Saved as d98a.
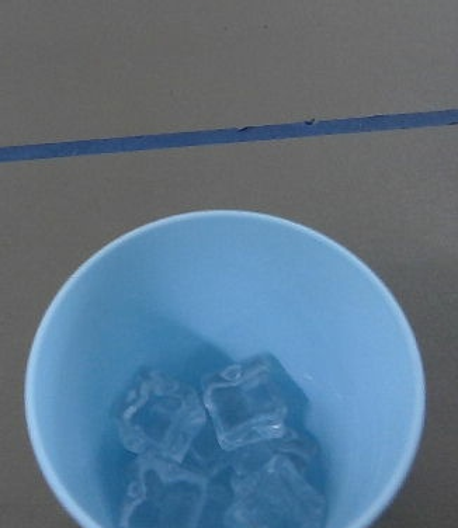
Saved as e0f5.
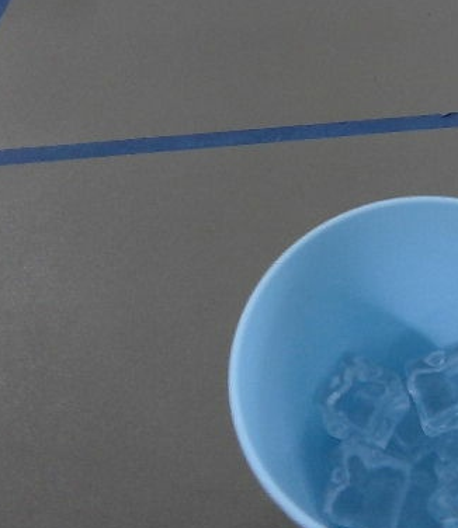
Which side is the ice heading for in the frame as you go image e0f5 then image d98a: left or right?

left

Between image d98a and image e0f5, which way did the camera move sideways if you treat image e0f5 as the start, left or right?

right

